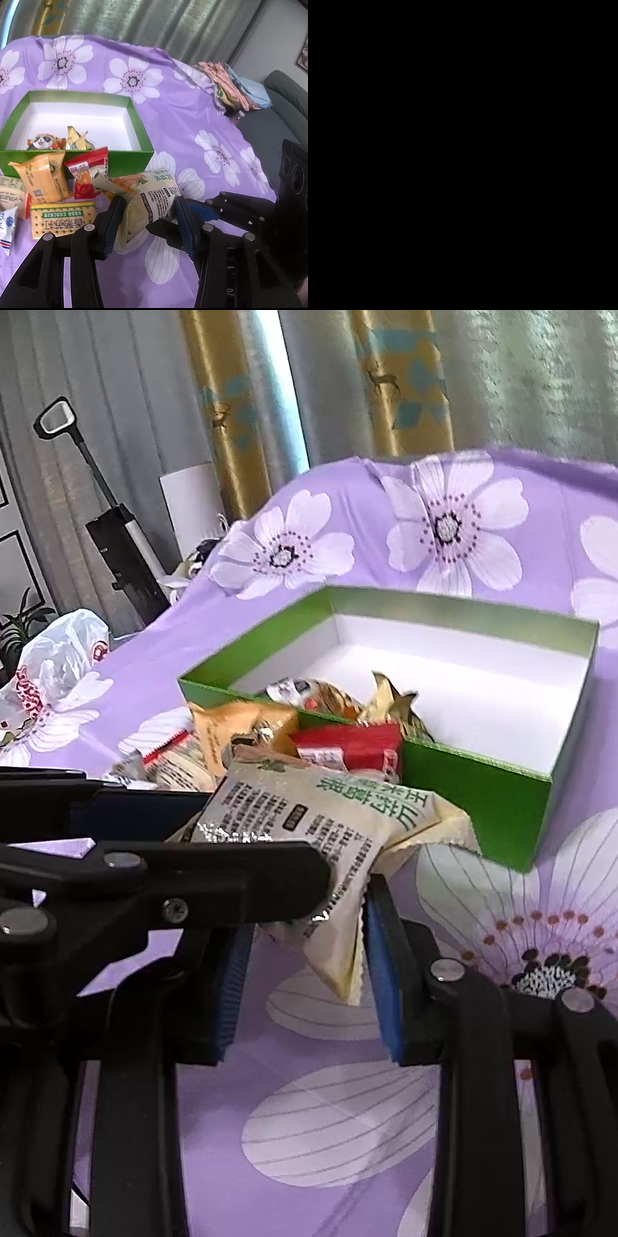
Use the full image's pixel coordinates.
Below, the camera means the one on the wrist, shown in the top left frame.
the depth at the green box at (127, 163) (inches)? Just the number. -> 9.3
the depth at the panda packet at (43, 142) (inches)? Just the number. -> 6.9
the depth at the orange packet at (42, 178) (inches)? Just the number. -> 5.6
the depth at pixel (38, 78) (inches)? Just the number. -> 14.7
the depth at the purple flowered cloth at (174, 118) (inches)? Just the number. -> 20.2
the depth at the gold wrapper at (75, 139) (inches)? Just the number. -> 8.9
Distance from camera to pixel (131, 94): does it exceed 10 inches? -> Yes
